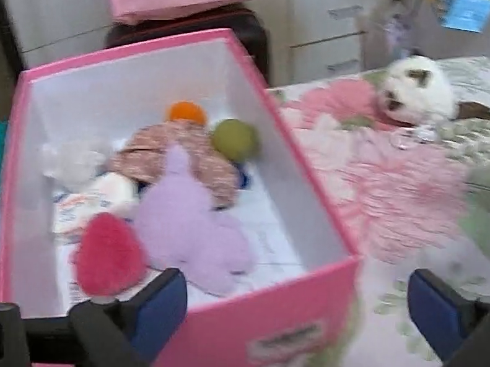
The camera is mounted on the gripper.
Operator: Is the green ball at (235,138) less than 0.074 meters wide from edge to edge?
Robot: yep
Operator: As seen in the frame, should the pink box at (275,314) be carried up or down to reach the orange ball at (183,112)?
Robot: up
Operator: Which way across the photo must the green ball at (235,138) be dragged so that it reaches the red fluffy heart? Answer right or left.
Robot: left
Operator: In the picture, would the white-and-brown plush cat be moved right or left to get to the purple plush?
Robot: left
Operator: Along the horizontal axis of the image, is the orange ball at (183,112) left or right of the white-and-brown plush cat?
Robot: left
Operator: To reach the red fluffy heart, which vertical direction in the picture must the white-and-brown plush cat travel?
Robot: down
